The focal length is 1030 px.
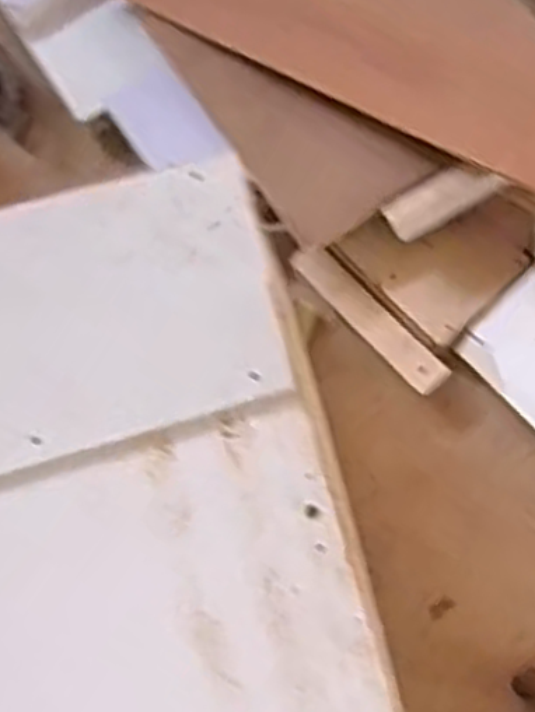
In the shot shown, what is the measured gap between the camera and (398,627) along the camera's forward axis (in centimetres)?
68.2

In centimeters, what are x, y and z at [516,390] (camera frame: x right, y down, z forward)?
(17.5, 2.5, 71.4)

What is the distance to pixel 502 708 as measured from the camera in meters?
0.661

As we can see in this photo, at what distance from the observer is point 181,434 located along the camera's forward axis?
436 millimetres

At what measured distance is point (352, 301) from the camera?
0.741m

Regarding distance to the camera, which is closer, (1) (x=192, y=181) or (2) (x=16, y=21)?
(1) (x=192, y=181)

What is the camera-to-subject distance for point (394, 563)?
0.695 metres

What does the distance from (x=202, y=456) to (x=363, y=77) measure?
423 millimetres

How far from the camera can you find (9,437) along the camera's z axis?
43.9 cm

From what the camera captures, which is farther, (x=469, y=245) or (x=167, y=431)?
(x=469, y=245)

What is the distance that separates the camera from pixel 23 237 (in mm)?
446

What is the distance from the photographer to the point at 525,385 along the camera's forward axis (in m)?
0.709

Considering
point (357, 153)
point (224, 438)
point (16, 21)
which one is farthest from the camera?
point (16, 21)

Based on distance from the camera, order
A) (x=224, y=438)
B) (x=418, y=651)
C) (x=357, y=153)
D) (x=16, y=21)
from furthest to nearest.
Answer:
(x=16, y=21), (x=357, y=153), (x=418, y=651), (x=224, y=438)

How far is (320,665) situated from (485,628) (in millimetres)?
292

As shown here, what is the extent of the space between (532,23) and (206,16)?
9.88 inches

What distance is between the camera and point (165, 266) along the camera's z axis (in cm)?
44.0

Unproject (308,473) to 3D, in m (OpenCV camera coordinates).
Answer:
(0.018, 0.049, 0.430)

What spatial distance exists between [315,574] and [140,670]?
0.266ft

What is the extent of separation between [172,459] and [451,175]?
14.53 inches

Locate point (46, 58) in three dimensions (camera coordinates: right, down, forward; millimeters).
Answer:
(-168, -228, 830)

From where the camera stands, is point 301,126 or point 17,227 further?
point 301,126

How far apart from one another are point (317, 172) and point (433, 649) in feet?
1.135
